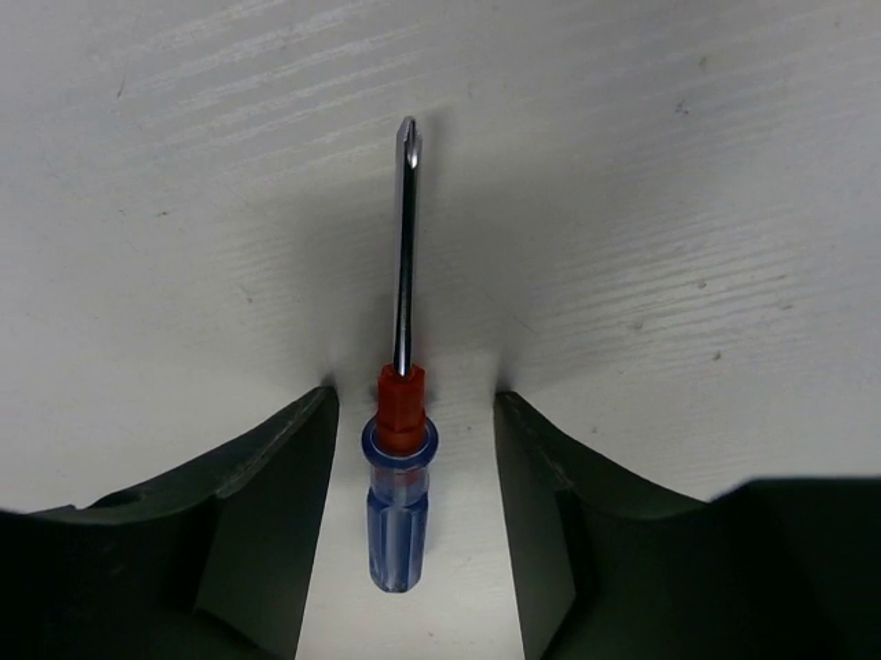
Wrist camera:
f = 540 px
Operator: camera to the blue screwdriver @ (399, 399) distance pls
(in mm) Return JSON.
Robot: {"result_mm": 125}
